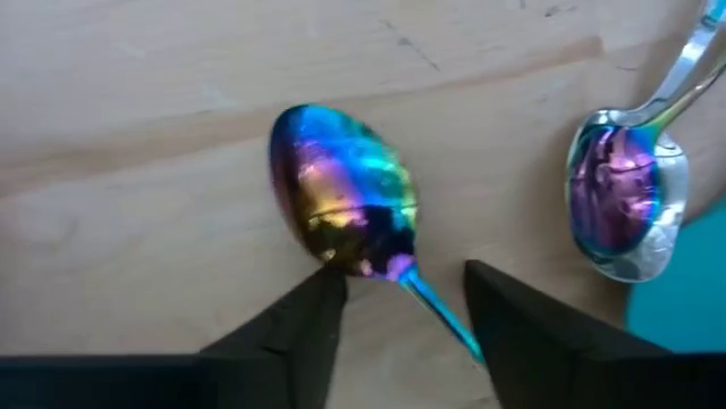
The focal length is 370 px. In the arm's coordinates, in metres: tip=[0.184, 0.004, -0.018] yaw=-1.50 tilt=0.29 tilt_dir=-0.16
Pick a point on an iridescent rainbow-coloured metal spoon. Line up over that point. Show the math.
Iridescent rainbow-coloured metal spoon: at (344, 205)
Spot straight below the gripper: (399, 272)
Error right in the image ≈ -0.017 m
Error up in the image ≈ 0.020 m
Image right, in the arm's axes = (cos(yaw), sin(yaw)) = (cos(-1.50), sin(-1.50)) = (0.071, -0.997)
Image up, in the arm's axes = (-sin(yaw), cos(yaw)) = (0.997, 0.071)
Move = error right * image right + error up * image up = -0.017 * (0.071, -0.997) + 0.020 * (0.997, 0.071) = (0.019, 0.018) m
Target = tip + move = (0.184, 0.004) + (0.019, 0.018) = (0.203, 0.022) m
Distance to move = sqrt(0.019^2 + 0.018^2) = 0.026 m
Lined up before moving (within 0.02 m)? 0.026 >= 0.02, so no
